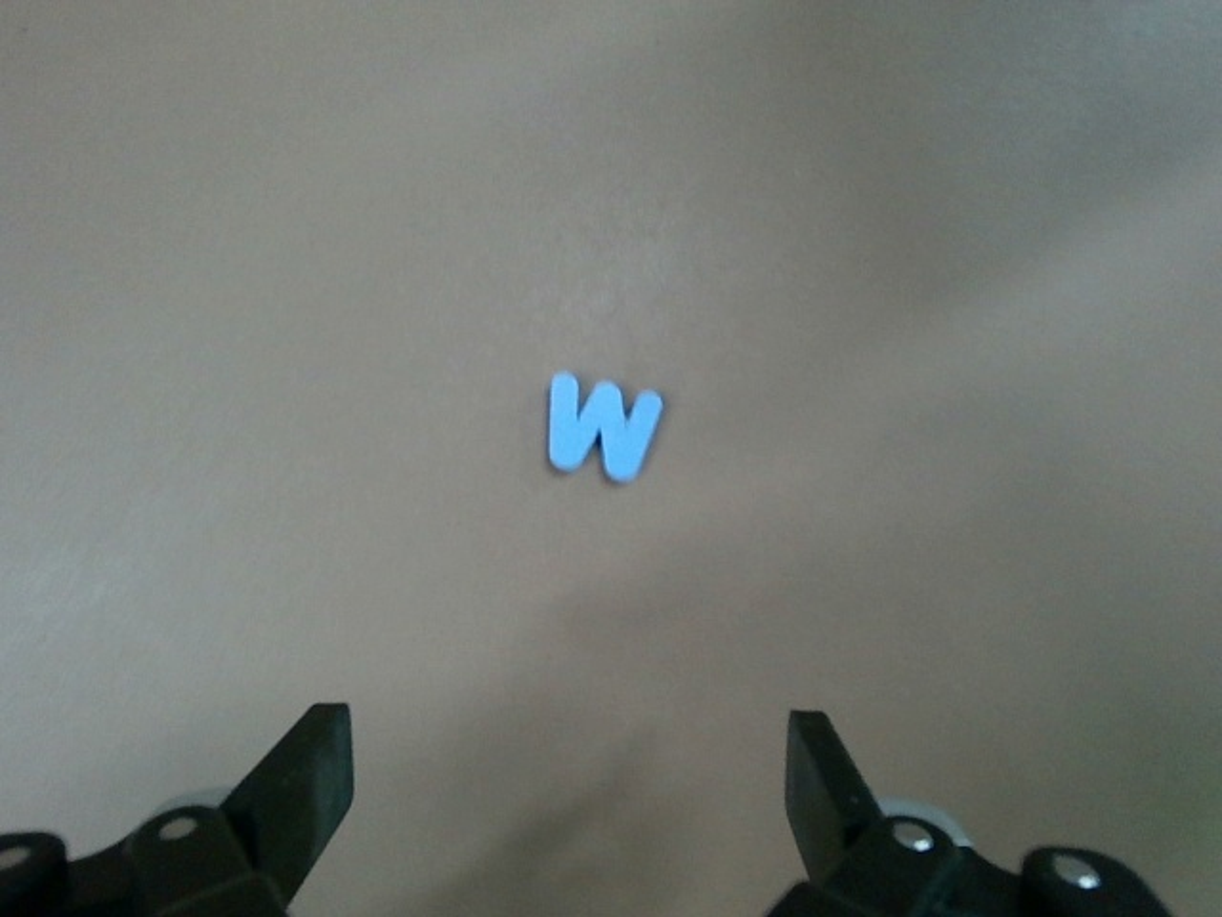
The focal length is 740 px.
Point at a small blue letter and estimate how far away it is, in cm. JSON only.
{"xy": [602, 428], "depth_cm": 25.0}
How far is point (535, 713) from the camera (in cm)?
25.0
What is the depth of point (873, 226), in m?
0.278
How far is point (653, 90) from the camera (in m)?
0.266
